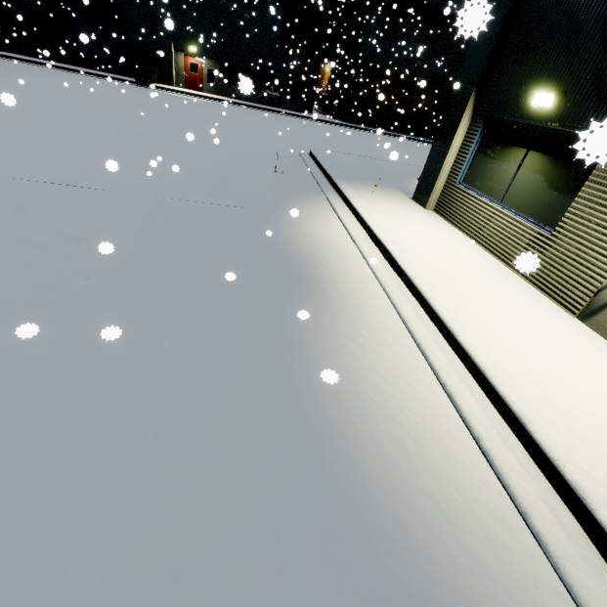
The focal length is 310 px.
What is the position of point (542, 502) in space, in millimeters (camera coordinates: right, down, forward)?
(1942, 1614, 2538)

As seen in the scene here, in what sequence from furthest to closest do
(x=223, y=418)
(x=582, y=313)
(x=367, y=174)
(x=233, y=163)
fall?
(x=367, y=174) > (x=233, y=163) > (x=582, y=313) > (x=223, y=418)

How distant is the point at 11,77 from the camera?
1584 cm

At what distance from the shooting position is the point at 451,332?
3997mm

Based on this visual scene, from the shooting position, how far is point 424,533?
2266 millimetres

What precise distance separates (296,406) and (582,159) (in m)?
6.05

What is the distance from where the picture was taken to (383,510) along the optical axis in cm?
234

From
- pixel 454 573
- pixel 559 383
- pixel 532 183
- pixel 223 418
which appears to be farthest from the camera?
pixel 532 183

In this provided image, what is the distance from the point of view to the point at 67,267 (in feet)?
13.2

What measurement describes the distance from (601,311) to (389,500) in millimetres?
4567

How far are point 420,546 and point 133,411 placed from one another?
7.90 ft

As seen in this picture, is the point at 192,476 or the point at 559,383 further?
the point at 559,383

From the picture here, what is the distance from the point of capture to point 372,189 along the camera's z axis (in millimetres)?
8736

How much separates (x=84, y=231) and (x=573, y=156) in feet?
26.4

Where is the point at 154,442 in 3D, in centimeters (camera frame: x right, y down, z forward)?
(-115, 107, 245)

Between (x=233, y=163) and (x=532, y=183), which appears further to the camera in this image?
(x=233, y=163)

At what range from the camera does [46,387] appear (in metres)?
2.65

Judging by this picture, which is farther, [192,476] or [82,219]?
[82,219]

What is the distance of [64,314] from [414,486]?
381 centimetres

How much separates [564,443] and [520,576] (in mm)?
1219

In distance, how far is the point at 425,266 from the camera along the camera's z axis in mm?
5479

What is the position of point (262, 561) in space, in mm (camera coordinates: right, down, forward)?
(-256, 1614, 1979)

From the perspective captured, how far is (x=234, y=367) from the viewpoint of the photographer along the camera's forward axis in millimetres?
3189
